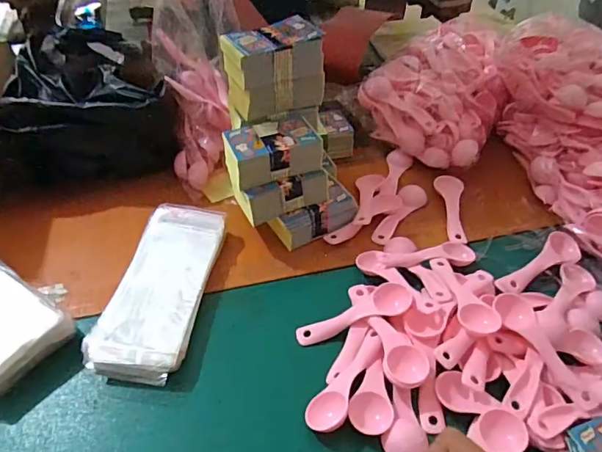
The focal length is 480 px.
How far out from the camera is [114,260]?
52.1 cm

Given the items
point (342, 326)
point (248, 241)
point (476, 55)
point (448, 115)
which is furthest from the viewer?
point (476, 55)

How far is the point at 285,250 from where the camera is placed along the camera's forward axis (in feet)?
1.767

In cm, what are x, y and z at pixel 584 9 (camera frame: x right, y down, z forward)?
(83.2, -63.8, 140.7)

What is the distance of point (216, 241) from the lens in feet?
1.654

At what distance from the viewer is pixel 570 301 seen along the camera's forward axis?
474 millimetres

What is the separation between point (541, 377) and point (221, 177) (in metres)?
0.406

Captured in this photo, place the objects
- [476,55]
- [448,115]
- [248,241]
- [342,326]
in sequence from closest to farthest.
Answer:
[342,326], [248,241], [448,115], [476,55]

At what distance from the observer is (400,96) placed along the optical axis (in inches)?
25.59

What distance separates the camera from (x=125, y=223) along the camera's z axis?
0.561 m

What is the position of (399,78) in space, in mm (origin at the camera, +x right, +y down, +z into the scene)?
(135, -202, 655)

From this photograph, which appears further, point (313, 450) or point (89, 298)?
point (89, 298)

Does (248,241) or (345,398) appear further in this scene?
(248,241)

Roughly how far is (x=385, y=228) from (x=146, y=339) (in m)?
0.286

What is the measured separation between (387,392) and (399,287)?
98mm

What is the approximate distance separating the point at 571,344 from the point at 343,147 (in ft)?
1.179

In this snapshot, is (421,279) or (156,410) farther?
(421,279)

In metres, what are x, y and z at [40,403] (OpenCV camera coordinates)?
(-0.217, 0.148, 0.398)

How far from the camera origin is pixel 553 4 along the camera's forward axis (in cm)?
153.0

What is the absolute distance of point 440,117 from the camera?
63.9 centimetres

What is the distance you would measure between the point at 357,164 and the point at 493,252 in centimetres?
21.5

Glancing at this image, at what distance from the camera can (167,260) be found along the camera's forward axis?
0.484 meters

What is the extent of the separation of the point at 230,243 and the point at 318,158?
13.9 cm
